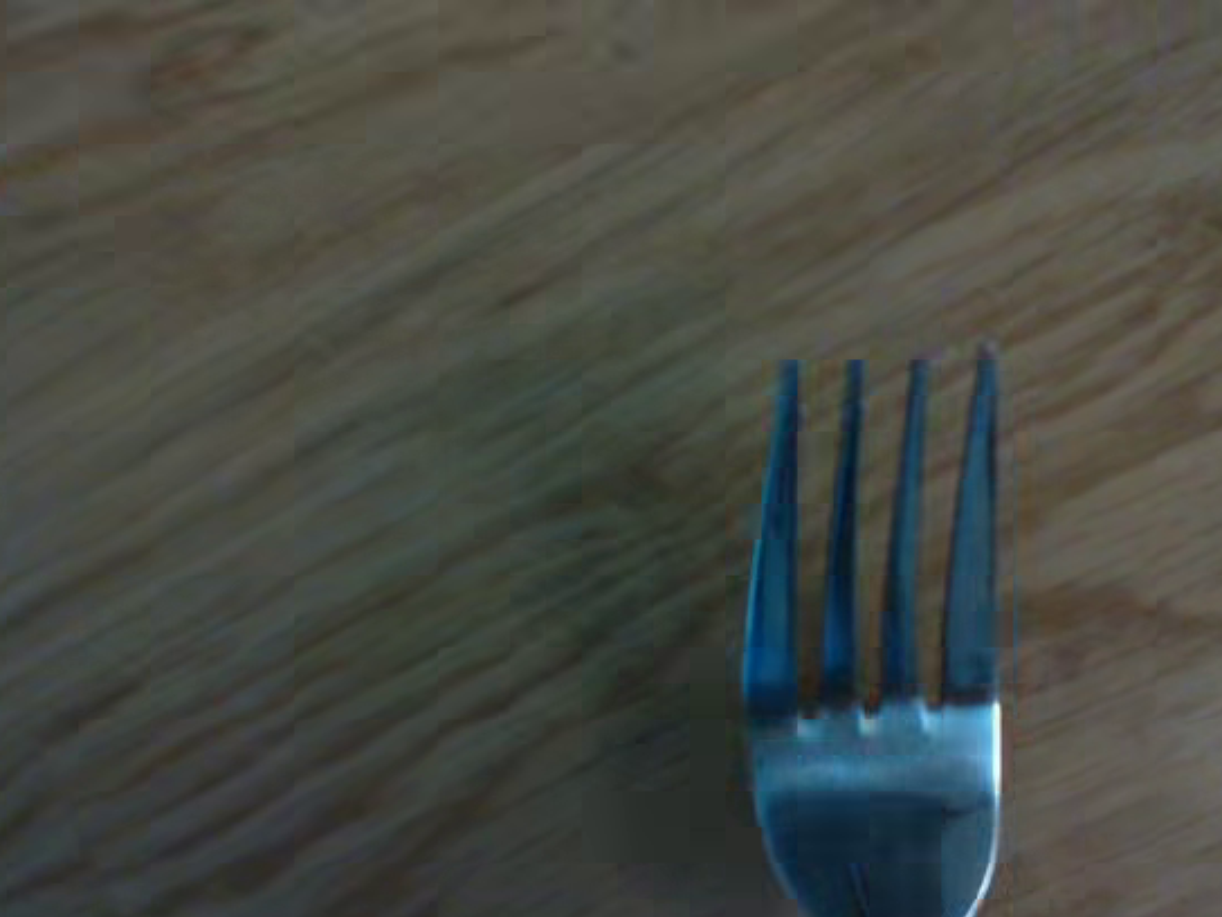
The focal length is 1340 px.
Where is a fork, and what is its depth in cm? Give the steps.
Pixel: (874, 787)
Edge pixels: (749, 715), (998, 712)
Size in the image = sqrt((998 - 749)**2 + (715 - 712)**2) = 249 px
True size ~ 2.7 cm
Distance = focal length * true size / size in the image = 1340 * 2.7 / 249 = 14.5 cm
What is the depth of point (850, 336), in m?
0.161
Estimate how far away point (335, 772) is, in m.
0.158
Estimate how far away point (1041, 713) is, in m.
0.154
